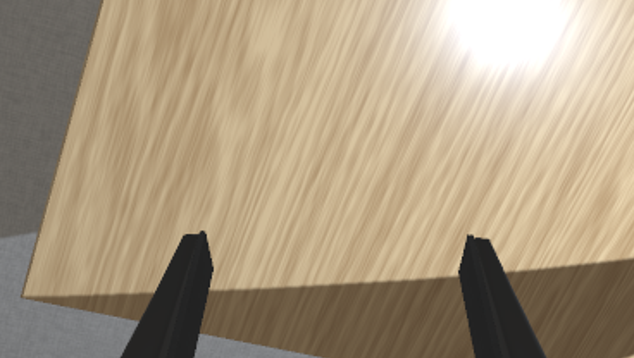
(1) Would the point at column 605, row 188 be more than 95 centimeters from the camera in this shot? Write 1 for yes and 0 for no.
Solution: 0
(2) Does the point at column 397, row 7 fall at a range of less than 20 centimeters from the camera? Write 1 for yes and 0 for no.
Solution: 0
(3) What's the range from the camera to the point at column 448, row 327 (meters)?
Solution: 0.435 meters or so.
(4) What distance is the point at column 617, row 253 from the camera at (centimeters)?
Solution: The point at column 617, row 253 sits about 42.4 centimeters away.
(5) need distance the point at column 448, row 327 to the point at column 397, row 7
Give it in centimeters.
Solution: The distance is about 25.3 centimeters.
